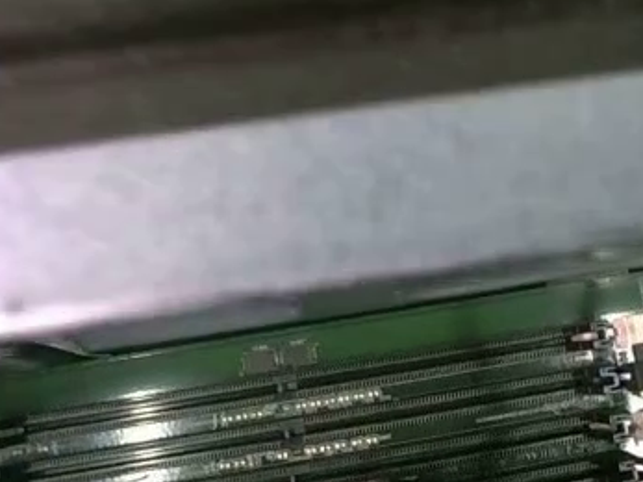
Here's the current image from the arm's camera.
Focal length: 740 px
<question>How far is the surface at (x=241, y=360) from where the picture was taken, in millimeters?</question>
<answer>~176 millimeters</answer>
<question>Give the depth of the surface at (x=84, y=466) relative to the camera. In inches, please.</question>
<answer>~6.8 inches</answer>
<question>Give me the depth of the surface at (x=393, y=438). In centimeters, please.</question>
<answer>~17.1 centimeters</answer>
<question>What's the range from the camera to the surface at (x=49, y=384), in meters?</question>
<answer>~0.177 meters</answer>
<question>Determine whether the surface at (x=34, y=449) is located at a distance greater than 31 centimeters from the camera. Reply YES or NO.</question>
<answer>NO</answer>
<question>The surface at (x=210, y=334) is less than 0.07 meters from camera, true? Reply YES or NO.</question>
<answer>NO</answer>
